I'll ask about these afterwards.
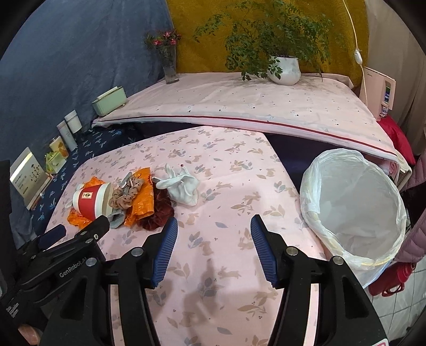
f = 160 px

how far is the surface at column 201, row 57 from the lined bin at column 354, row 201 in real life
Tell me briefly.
It comes to 47.0 inches.
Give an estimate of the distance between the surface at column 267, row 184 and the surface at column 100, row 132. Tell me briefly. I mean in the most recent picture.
Around 37.7 inches.
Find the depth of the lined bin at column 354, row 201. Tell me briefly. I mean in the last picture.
Depth: 12.3 inches.
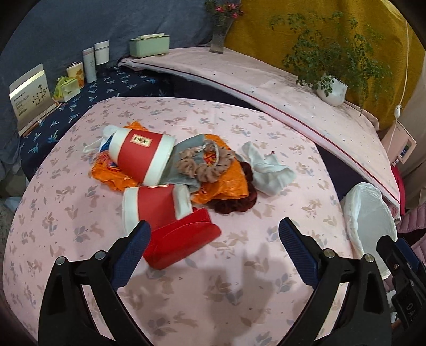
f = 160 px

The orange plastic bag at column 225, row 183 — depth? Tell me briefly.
7.8 inches, roughly.
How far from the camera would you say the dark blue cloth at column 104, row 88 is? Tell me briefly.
20.4 inches, roughly.
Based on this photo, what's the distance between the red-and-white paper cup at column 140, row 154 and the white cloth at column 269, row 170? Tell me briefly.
Roughly 6.8 inches in a straight line.
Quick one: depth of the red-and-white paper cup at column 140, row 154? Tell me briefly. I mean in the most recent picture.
About 8.0 inches.
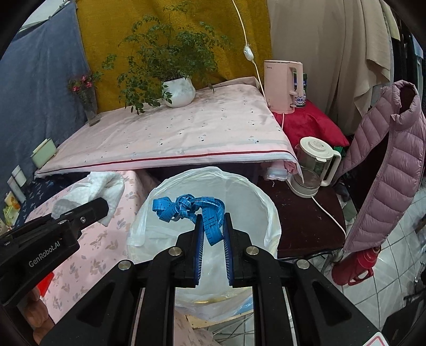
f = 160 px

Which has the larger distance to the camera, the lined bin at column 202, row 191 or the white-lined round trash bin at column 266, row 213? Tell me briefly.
The lined bin is more distant.
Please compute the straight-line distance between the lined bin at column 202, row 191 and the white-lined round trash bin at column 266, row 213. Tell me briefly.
roughly 6.0 inches
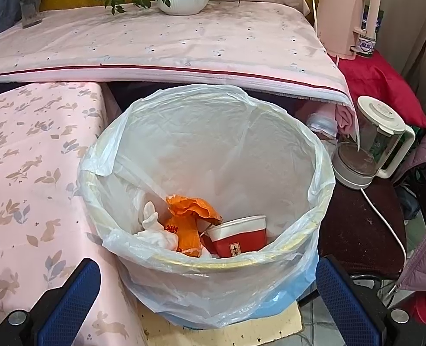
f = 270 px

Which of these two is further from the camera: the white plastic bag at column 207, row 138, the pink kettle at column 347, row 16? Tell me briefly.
The more distant is the pink kettle.
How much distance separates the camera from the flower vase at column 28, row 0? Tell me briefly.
Looks like 31.1 inches.
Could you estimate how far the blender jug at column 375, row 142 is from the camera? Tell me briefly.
It's roughly 22.6 inches from the lens.
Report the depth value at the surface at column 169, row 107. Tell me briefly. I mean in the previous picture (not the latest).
Roughly 29.0 inches.
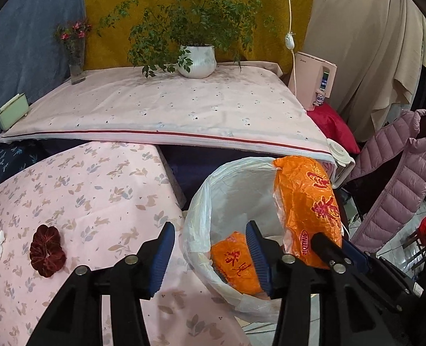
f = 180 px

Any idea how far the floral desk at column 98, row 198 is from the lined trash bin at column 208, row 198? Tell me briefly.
About 7.7 inches.
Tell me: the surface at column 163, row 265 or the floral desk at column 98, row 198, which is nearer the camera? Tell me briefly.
The surface at column 163, row 265 is in front.
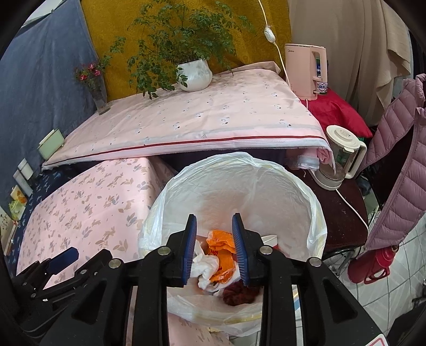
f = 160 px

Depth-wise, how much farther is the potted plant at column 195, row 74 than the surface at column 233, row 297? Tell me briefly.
Just about 13.3 inches.
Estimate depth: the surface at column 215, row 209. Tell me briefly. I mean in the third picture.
About 4.9 inches.
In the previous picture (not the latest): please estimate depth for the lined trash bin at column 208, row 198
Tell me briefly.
Looks like 10.0 inches.
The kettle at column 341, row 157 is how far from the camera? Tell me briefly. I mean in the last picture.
I'd say 17.9 inches.
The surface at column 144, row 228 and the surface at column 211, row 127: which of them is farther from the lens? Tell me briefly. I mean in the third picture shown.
The surface at column 211, row 127 is further.
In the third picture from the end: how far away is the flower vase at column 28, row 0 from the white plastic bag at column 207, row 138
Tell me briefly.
They're about 45.7 inches apart.
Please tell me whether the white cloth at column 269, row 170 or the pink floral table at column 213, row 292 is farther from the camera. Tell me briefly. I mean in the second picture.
Farther: the white cloth
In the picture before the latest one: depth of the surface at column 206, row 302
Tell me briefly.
It's 6.8 inches away.
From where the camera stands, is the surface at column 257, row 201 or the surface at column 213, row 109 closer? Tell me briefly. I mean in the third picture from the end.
It looks like the surface at column 213, row 109 is nearer.
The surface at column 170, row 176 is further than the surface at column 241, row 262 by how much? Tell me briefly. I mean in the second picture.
by 1.4 inches
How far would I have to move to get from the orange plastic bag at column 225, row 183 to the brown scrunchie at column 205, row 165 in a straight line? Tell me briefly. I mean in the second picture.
Estimated: 1.3 inches.
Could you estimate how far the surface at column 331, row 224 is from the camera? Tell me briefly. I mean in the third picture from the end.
About 22.2 inches.
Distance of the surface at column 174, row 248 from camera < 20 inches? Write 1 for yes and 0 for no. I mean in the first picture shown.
1
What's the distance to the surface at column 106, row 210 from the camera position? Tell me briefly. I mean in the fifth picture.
About 9.9 inches from the camera.
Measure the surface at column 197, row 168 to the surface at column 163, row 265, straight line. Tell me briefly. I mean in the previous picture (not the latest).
19.7 inches
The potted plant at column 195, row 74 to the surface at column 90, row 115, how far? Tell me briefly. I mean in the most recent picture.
approx 39.3 inches
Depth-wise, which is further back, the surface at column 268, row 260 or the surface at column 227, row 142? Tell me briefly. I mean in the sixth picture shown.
the surface at column 227, row 142
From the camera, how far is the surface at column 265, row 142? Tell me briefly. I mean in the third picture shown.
Roughly 14.4 inches.
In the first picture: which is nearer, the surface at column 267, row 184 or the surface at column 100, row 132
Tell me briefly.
Pretty sure it's the surface at column 267, row 184.
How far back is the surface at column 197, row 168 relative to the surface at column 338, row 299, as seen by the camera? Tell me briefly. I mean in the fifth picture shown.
About 21.2 inches.
